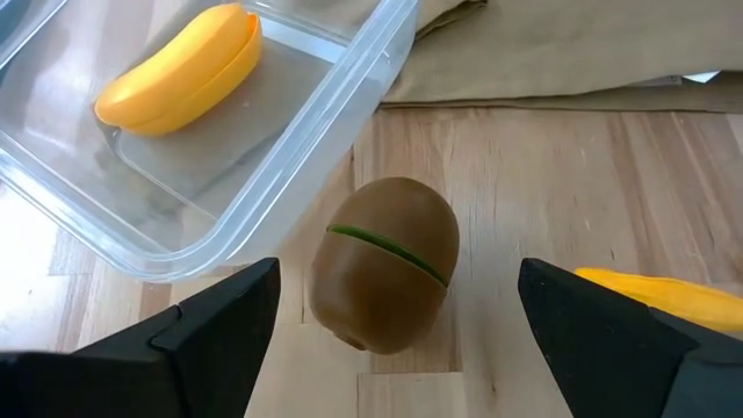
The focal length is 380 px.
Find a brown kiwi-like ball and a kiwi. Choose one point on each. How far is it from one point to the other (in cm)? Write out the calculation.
Brown kiwi-like ball: pixel (386, 257), depth ≈ 12.7 cm
Kiwi: pixel (344, 230), depth ≈ 13.3 cm
Gap across the image ≈ 1.7 cm
Depth gap = 13.3 − 12.7 = 0.6 cm
Straight-line distance = √(gap across the image² + depth gap²) = √(1.7² + 0.6²) = 1.8 cm
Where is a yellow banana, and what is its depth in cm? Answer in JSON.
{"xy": [156, 99], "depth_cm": 18.2}
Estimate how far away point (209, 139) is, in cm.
20.3
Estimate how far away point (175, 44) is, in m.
0.18
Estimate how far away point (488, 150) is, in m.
0.18
